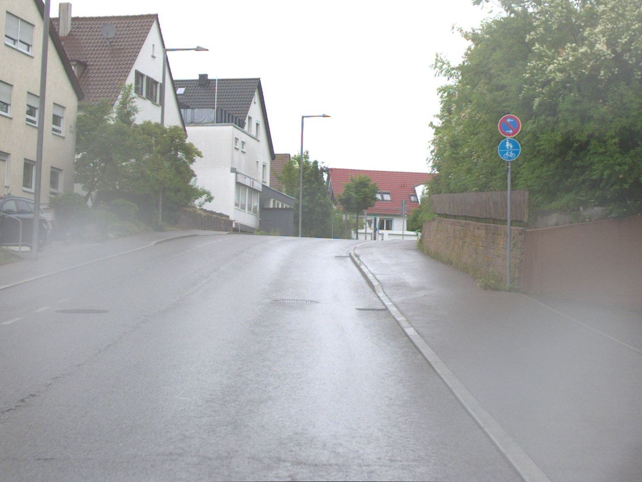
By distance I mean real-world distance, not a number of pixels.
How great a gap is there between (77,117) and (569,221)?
3577 cm

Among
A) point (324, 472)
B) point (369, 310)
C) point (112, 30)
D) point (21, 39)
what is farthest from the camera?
point (112, 30)

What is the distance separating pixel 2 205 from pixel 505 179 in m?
12.5

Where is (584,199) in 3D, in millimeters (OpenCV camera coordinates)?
(4855, -768, 25340)

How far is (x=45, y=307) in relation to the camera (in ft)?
65.4

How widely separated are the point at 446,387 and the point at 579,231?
13.6 meters

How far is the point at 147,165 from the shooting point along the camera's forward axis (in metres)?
56.6

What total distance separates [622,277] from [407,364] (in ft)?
39.2

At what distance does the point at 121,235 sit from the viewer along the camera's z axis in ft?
155

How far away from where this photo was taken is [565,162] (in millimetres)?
25868

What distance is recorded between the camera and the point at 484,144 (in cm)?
3713

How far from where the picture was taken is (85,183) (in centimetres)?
5837

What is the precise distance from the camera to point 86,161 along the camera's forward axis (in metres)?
58.4

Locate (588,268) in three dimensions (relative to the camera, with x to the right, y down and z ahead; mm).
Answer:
(4862, 487, 24989)

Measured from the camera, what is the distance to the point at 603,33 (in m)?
25.5

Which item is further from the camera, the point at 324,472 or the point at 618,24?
the point at 618,24

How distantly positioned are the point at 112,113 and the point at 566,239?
3616cm

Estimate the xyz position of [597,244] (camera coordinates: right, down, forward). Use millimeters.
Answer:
(5019, 71, 24949)

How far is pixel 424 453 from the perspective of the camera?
8759 mm

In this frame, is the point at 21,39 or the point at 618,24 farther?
the point at 21,39

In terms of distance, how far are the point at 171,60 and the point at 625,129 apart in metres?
52.0

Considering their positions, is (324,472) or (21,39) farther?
(21,39)

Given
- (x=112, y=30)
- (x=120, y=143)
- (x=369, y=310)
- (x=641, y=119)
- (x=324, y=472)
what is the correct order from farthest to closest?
(x=112, y=30)
(x=120, y=143)
(x=641, y=119)
(x=369, y=310)
(x=324, y=472)
